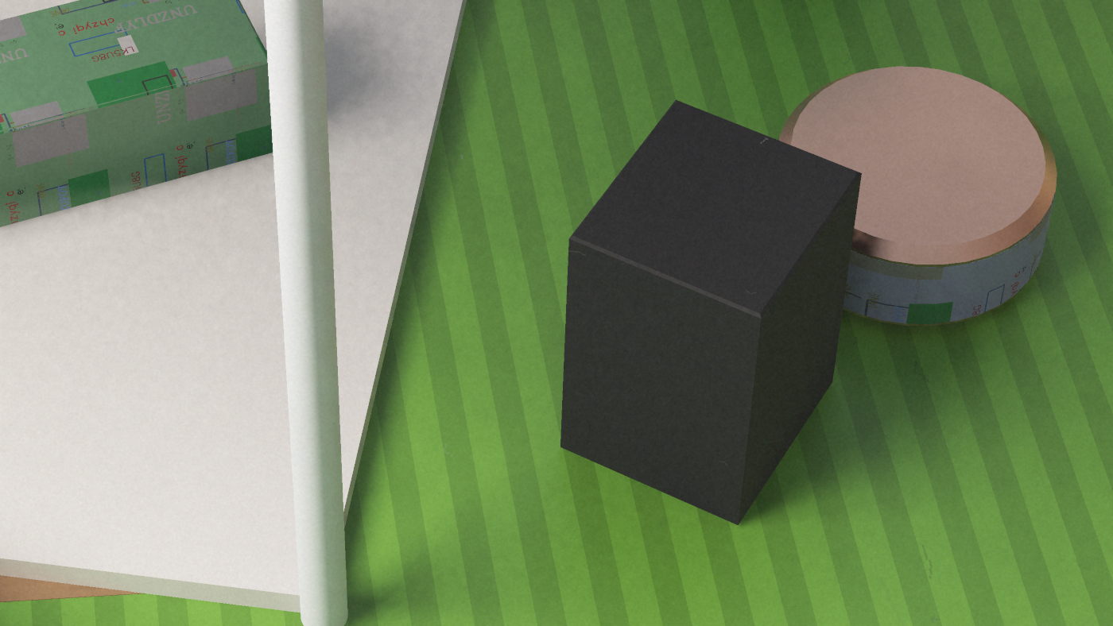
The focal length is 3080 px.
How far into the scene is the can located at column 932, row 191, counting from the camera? 36.3 in
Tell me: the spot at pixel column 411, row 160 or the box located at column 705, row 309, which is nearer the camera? the box located at column 705, row 309
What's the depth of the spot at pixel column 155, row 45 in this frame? 36.9 in
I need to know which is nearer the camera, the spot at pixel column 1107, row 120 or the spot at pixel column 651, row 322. the spot at pixel column 651, row 322
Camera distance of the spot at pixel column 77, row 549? 33.8 in
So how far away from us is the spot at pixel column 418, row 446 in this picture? 35.3 in
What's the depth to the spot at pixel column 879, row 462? 35.3 in
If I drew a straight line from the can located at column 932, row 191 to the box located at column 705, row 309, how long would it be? 5.1 in
